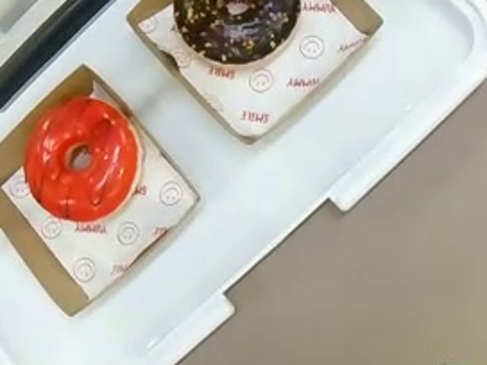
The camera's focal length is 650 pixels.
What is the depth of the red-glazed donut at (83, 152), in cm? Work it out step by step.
Real size ≈ 9.1 cm
Edge pixels: (77, 221), (87, 98)
Size in the image = √((87 − 77)² + (221 − 98)²) = 123 px
Distance from the camera = focal length × real size / size in the image = 650 × 9.1 / 123 = 48.1 cm
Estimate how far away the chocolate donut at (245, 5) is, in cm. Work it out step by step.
Real size ≈ 9.0 cm
Edge pixels: (174, 5), (298, 5)
Size in the image = 298 − 174 = 124 px
Distance from the camera = focal length × real size / size in the image = 650 × 9.0 / 124 = 47.2 cm
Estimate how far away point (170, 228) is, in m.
0.467
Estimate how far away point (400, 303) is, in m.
0.434
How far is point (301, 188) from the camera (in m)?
0.451
